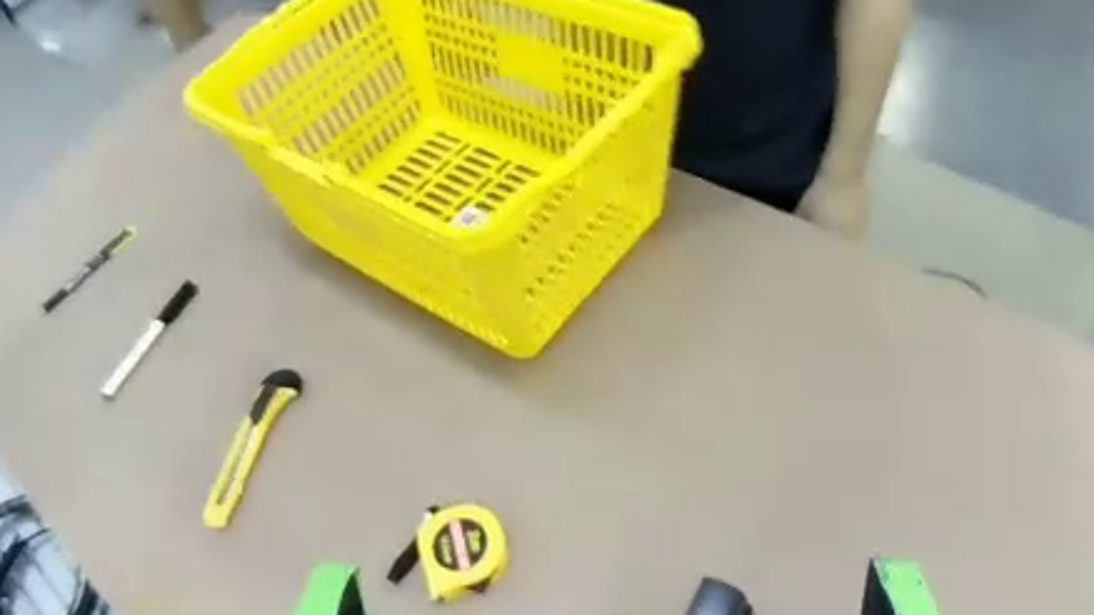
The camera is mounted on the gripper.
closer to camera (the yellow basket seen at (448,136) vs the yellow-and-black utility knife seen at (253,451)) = The yellow-and-black utility knife
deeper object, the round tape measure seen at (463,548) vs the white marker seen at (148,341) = The white marker
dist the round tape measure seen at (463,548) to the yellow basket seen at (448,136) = 17 in
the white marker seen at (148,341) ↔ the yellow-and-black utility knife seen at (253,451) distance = 7 in
